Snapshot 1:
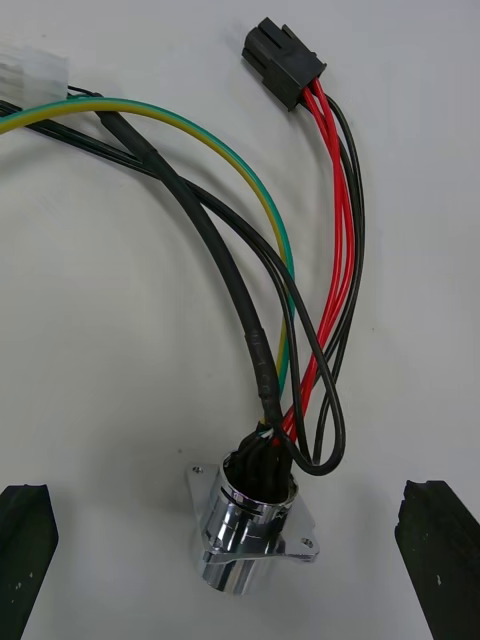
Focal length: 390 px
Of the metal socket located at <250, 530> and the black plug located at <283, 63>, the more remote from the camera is the black plug.
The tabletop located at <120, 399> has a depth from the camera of 118 millimetres.
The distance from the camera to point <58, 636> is 112 millimetres.
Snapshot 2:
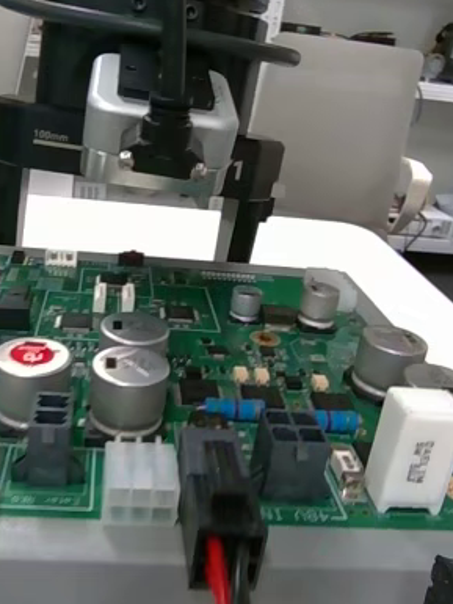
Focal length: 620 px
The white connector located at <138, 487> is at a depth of 115 millimetres.
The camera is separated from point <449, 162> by 3230 millimetres.
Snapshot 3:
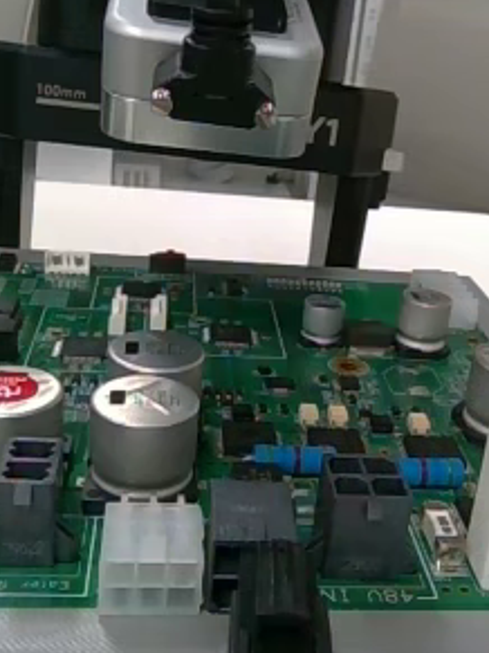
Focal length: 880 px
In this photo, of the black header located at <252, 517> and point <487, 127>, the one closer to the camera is the black header located at <252, 517>.
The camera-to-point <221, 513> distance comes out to 130 millimetres.
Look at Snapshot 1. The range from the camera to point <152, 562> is 118 millimetres.
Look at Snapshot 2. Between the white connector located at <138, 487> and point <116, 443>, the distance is 14 millimetres.
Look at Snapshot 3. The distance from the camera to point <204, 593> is 125 millimetres.
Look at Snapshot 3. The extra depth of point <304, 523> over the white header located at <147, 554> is 26 millimetres.
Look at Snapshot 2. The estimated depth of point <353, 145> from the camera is 1839 millimetres.
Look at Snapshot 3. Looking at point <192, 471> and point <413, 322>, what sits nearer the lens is point <192, 471>.
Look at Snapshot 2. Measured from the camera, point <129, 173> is 152 millimetres away.
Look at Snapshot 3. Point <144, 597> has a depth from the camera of 122 millimetres.
